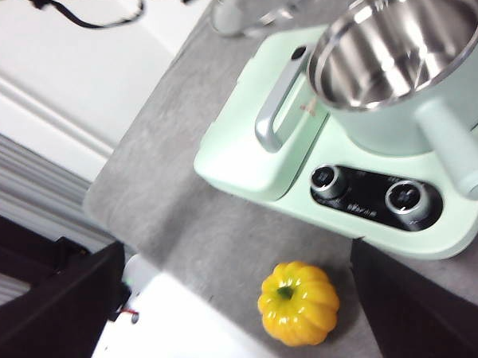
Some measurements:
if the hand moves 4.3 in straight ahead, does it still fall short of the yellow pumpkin yes
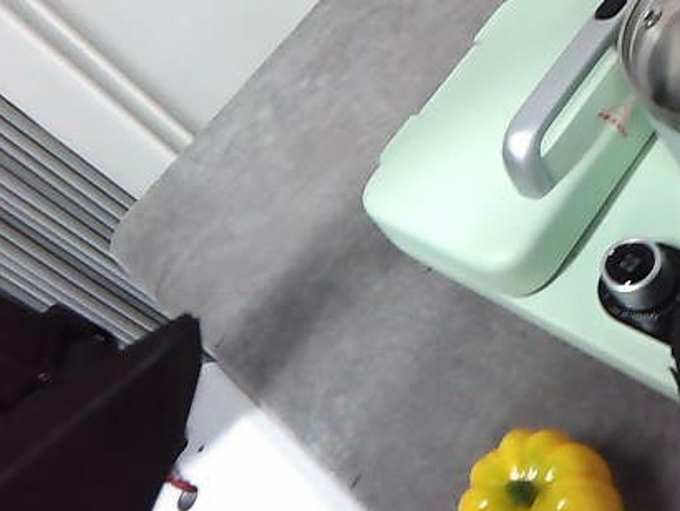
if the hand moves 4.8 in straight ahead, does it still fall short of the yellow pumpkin yes
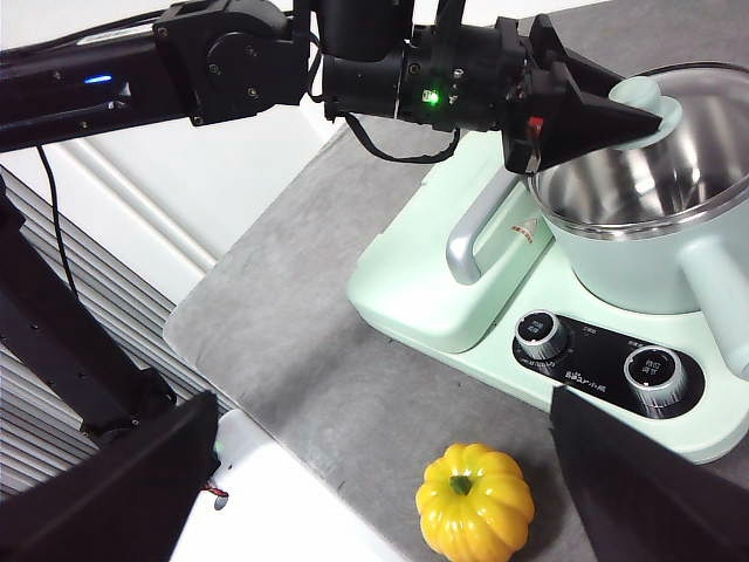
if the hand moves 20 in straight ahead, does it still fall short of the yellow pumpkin no
